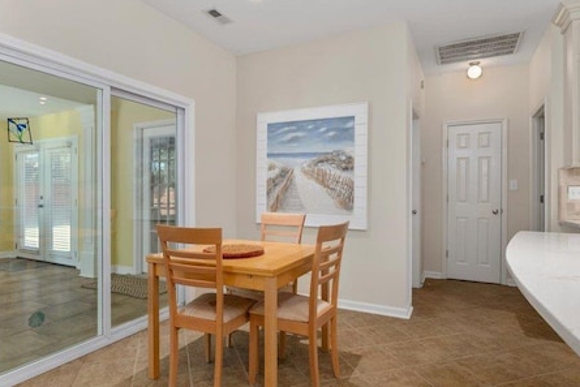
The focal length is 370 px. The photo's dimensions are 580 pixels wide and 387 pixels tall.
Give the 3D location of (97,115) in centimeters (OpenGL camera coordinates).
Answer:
(-148, 60, -270)

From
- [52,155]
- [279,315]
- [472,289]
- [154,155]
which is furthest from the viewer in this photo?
[472,289]

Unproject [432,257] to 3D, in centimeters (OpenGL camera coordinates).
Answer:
(190, -86, -510)

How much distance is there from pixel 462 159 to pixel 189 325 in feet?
13.7

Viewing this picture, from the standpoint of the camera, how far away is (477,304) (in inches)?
155

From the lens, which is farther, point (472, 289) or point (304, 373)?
point (472, 289)

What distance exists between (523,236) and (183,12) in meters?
3.08

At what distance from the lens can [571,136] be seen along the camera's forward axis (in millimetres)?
3196

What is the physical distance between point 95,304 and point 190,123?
71.9 inches

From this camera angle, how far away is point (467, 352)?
277 centimetres

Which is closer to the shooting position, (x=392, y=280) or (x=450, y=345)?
(x=450, y=345)

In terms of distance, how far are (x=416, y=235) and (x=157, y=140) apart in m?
3.16

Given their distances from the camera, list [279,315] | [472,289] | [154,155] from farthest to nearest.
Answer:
[472,289] → [154,155] → [279,315]

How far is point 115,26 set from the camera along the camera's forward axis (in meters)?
2.73

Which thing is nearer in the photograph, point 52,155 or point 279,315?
point 279,315

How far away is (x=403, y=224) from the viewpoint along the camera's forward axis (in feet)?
11.4

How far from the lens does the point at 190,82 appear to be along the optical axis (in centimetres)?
355

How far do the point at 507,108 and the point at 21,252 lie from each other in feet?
17.2

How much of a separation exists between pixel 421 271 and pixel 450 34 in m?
2.84

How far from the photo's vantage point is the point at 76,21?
7.99 ft

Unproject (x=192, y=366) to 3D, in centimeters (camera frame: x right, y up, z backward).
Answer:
(-66, -116, -244)

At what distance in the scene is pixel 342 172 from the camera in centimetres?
368

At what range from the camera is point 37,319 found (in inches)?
96.0
